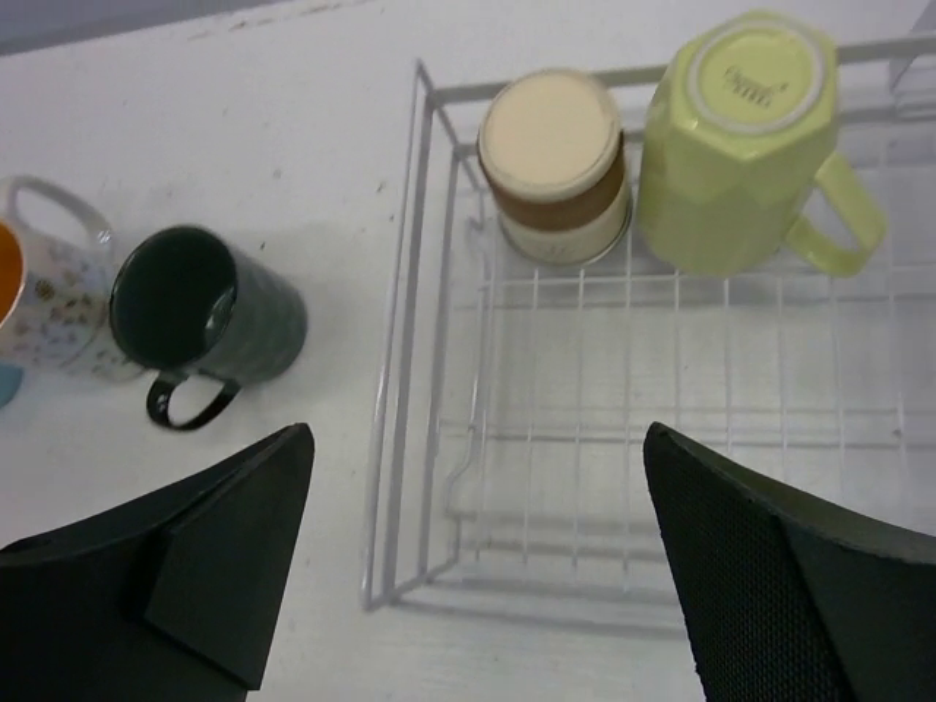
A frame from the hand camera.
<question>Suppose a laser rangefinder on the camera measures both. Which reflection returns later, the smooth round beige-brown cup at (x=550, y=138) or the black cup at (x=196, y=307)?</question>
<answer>the black cup</answer>
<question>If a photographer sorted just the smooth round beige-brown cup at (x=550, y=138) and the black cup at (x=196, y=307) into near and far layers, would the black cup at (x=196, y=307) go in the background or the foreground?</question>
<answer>the background</answer>
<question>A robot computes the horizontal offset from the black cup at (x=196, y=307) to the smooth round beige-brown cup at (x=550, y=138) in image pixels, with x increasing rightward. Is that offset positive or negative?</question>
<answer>positive</answer>
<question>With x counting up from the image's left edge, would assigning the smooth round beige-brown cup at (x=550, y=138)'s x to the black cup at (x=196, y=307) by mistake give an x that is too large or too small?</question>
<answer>too large</answer>
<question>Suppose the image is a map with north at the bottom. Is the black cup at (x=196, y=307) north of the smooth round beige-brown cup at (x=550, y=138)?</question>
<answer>yes</answer>
